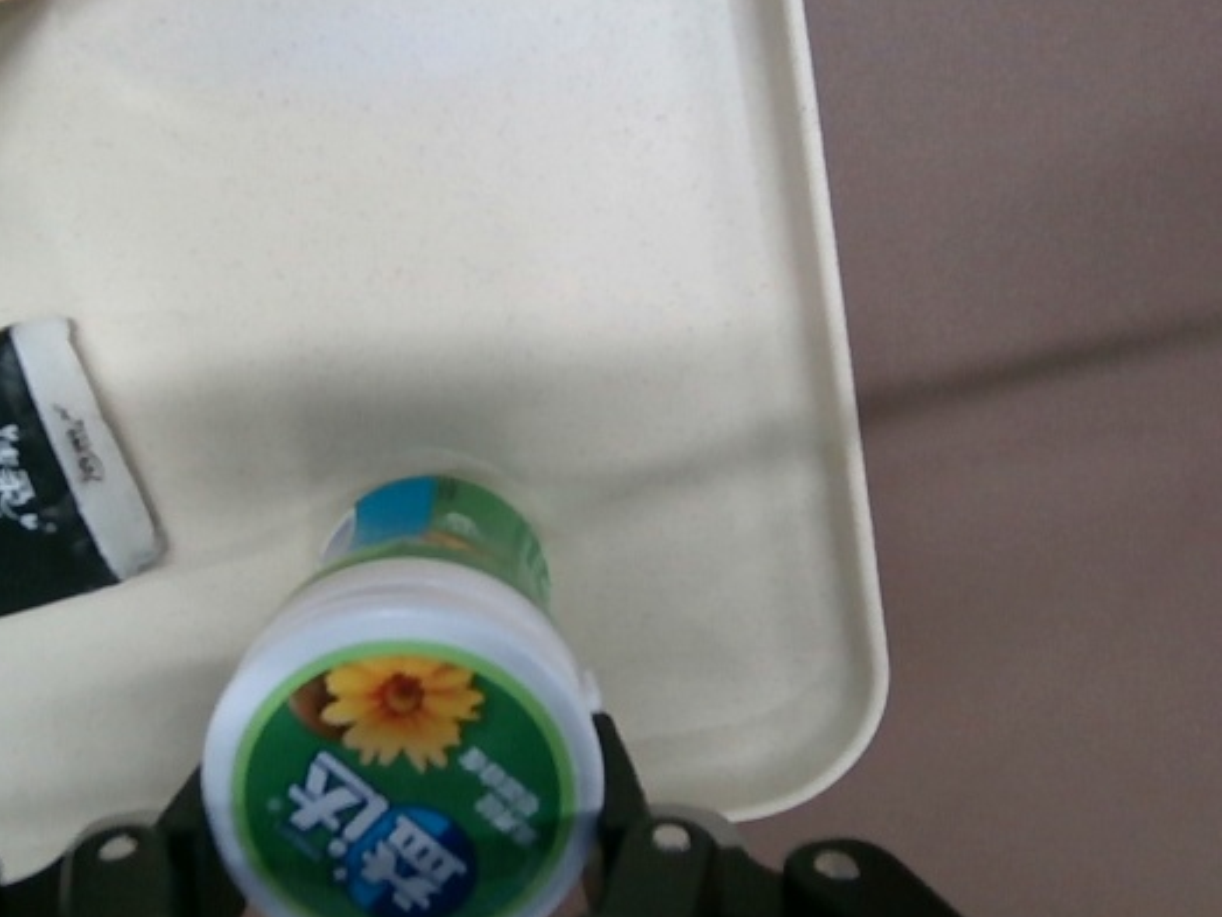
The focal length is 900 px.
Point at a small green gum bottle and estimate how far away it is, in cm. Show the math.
Position in the image: (409, 771)
Edge pixels: (268, 626), (586, 859)
Apparent size = sqrt((586 - 268)^2 + (859 - 626)^2) = 394 px
True size: about 5.3 cm
Distance from the camera = focal length * true size / apparent size = 900 * 5.3 / 394 = 12.1 cm
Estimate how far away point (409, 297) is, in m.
0.19
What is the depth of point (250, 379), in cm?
19.1
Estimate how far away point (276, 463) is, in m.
0.20
